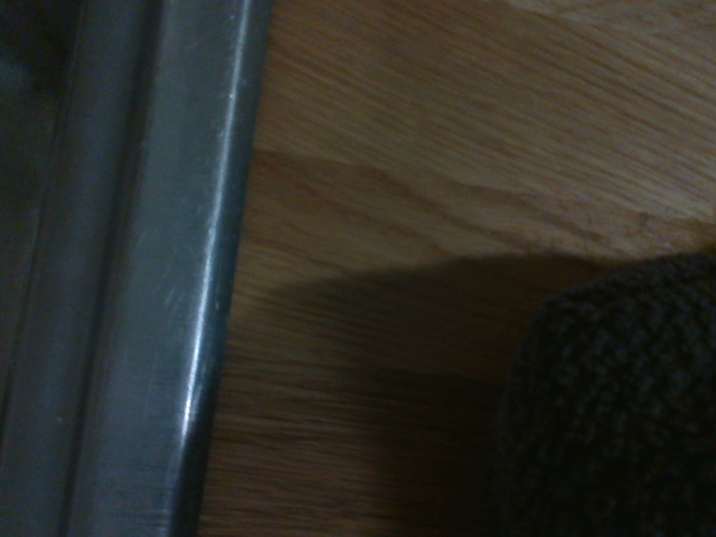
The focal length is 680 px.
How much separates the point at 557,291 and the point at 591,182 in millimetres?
30

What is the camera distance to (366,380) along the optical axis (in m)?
0.156

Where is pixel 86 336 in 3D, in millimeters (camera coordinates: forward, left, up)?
(140, 56, -15)

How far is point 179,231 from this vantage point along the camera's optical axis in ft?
0.477

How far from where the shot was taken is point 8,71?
0.485 ft

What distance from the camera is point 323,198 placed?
15.9cm

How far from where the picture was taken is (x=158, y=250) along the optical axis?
14.4cm

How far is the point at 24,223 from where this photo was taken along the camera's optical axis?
0.145m

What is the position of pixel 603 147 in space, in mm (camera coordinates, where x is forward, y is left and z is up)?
(175, -62, 29)

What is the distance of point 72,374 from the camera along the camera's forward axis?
13.9cm

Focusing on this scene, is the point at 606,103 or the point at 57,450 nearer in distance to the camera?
the point at 57,450

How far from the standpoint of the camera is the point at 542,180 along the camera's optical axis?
17.1 cm

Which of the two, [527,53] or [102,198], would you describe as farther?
[527,53]

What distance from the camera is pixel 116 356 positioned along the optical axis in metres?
0.140

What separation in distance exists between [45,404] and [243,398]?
4.0 cm

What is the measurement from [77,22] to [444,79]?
8.5 centimetres

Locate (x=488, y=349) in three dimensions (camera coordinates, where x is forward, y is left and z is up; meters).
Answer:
(0.162, -0.031, -0.021)

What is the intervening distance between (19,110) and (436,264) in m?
0.099

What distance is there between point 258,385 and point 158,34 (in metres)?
0.081

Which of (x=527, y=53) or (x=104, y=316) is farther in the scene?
(x=527, y=53)
